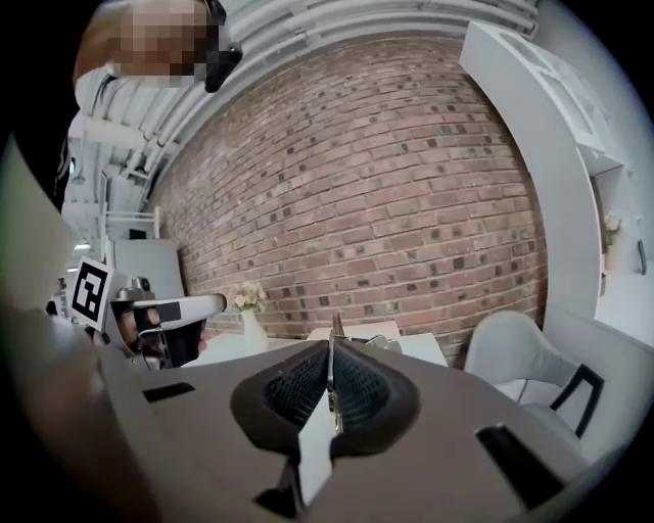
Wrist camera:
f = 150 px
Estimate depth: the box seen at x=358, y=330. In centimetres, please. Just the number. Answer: 55.4
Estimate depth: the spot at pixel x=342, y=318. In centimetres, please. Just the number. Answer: 63.4
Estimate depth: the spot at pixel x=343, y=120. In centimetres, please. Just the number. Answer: 55.7
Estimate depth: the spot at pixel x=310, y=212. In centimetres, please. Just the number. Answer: 64.2
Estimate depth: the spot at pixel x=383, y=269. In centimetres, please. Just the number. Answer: 56.8
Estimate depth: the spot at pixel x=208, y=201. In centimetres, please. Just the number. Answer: 87.3
